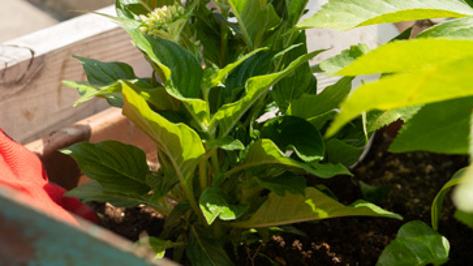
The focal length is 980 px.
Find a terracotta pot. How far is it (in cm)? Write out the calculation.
Location: (87, 133)
Edges: (41, 158), (137, 128)
Span in the image = √((137 − 41)² + (158 − 128)²) = 101 px
Actual span ≈ 7.9 cm
Depth = focal length × actual span / span in the image = 980 × 7.9 / 101 = 76.7 cm
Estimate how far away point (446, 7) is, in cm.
58.2
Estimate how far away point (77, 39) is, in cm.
79.9
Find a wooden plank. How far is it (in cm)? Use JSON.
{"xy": [14, 84], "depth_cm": 77.3}
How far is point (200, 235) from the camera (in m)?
0.649
